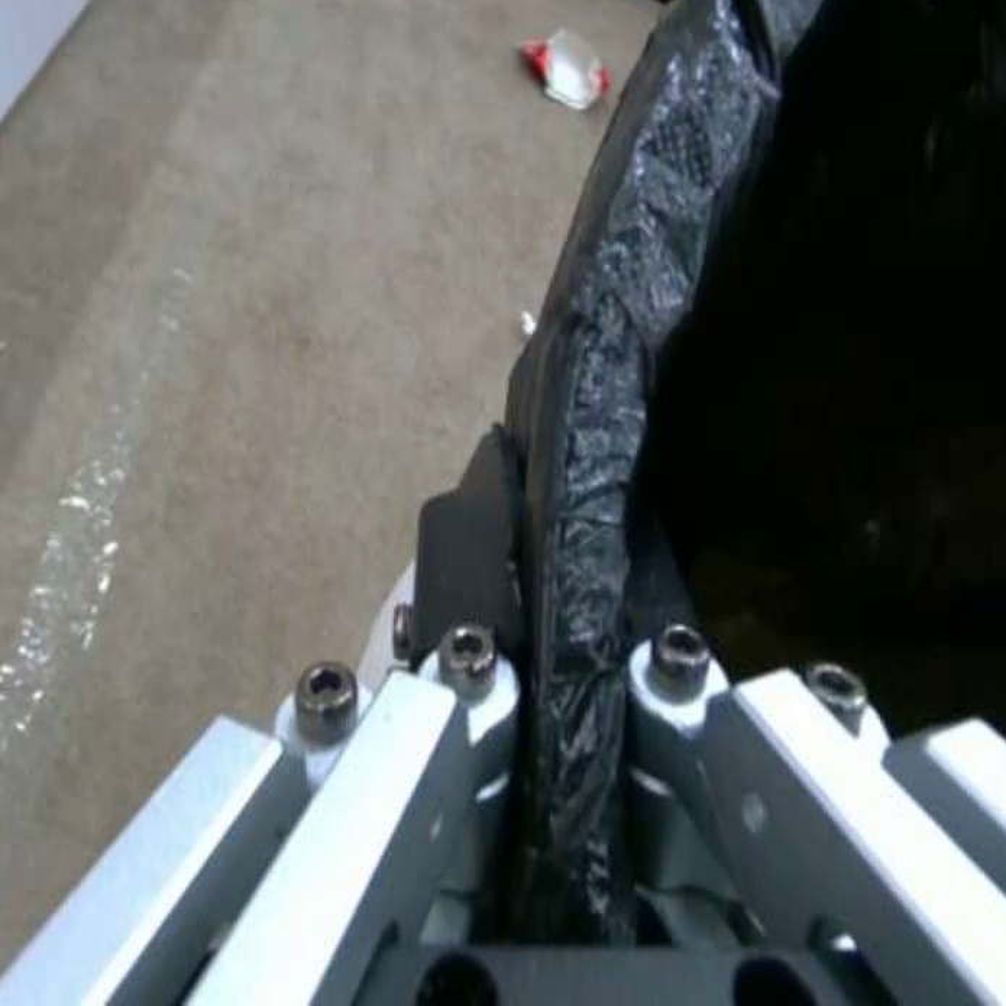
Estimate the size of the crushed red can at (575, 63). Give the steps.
Real size ≈ 9.8 cm
Endpoints: (544, 82), (594, 52)
Size in the image = √((594 − 544)² + (82 − 52)²) = 58 px
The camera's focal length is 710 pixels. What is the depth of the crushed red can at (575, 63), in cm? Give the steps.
Depth = focal length × real size / size in the image = 710 × 9.8 / 58 = 120.0 cm
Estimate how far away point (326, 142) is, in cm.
90.1
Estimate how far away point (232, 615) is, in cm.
55.3
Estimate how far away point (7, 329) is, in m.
0.61
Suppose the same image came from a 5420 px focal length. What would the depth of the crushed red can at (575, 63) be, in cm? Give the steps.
Depth = focal length × real size / size in the image = 5420 × 9.8 / 58 = 915.8 cm
